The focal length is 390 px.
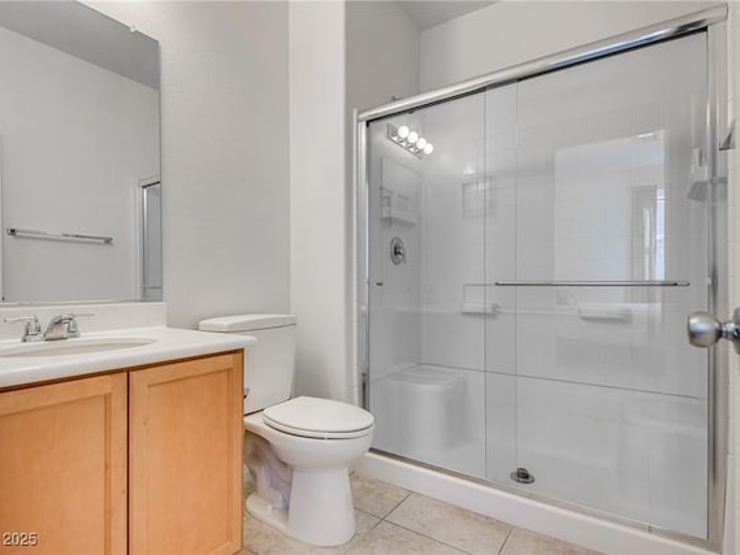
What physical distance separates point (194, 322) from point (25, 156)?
31.5 inches

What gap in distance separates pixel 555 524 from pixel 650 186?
1565 mm

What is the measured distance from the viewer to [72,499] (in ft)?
2.90

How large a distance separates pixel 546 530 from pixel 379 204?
65.5 inches

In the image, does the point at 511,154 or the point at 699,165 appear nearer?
the point at 699,165

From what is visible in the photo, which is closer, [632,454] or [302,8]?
[632,454]

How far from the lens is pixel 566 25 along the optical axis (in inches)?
86.6

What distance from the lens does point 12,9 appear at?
126 cm

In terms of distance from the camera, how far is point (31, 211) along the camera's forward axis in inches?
51.3

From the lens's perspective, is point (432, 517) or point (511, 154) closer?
point (432, 517)

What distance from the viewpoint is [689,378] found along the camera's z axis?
5.45 ft

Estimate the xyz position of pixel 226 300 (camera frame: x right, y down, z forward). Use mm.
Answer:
(-663, 109, 1832)

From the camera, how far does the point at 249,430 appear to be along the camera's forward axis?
156cm

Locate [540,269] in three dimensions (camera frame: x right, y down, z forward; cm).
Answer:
(95, -4, 215)

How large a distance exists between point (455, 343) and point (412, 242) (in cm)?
68

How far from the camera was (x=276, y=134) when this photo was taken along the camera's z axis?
2.08 meters

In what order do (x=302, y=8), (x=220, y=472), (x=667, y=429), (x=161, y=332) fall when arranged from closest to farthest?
(x=220, y=472) → (x=161, y=332) → (x=667, y=429) → (x=302, y=8)

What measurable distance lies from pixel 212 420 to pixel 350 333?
0.93 meters

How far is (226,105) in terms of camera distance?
72.4 inches

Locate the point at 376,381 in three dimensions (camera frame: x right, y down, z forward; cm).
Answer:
(4, 57, 214)

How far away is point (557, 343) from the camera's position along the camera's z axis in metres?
2.12

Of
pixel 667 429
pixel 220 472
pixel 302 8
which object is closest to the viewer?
pixel 220 472

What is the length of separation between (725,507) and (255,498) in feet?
5.49
